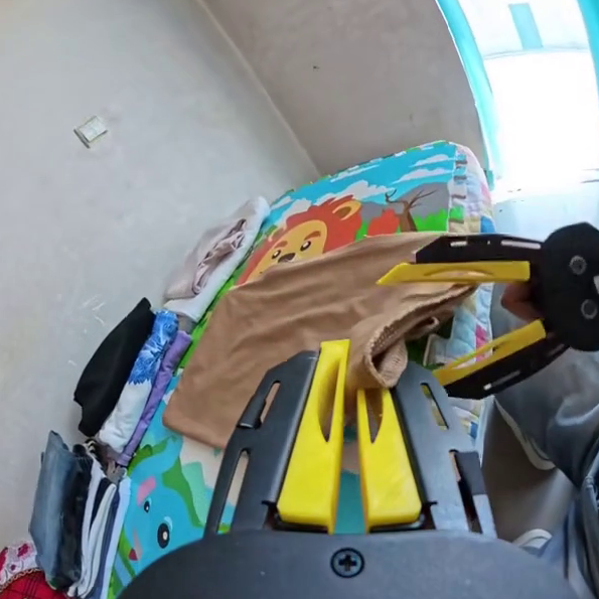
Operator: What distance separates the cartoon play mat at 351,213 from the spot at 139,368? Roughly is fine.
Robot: Somewhere around 65 centimetres.
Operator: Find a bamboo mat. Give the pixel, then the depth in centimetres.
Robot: I can't tell, because I don't see any bamboo mat.
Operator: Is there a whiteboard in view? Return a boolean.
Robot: false
